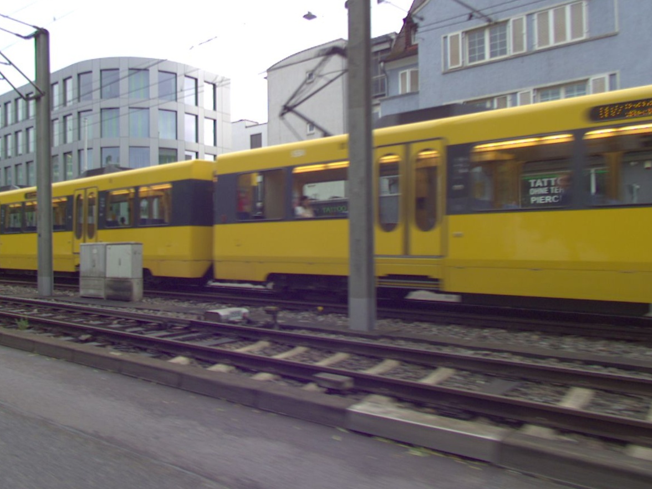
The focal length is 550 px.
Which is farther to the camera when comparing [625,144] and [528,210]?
[625,144]

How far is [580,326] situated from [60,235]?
15394mm

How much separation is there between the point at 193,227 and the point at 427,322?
6348 millimetres

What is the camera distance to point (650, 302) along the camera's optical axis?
828 centimetres

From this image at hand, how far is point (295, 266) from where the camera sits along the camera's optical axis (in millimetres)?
11731

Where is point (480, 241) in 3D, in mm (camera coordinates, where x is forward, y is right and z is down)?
(9467, 2486, -55)

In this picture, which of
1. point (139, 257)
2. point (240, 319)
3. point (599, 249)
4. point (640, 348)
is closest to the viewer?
point (640, 348)

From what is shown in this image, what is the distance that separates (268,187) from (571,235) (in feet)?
20.1

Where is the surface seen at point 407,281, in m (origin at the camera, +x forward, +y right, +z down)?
(10.26, 1.43, 0.64)

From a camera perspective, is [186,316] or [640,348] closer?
[640,348]

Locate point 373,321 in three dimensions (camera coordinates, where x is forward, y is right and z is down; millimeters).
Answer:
(9119, 735, 1203)

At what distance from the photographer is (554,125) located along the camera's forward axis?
8891 millimetres

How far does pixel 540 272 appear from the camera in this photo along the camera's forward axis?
8973 mm

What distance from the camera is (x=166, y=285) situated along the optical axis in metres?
15.2

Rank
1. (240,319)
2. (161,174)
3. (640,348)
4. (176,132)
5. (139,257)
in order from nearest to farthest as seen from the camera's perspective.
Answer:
(640,348) < (240,319) < (139,257) < (161,174) < (176,132)

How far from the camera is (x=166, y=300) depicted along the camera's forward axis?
548 inches

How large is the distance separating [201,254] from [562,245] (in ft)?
26.4

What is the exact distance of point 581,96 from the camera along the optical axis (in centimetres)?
874

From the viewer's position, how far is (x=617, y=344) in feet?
27.3

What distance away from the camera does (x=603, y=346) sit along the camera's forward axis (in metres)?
8.11

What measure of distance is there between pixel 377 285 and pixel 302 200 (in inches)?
212

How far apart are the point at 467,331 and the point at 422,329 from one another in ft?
2.30
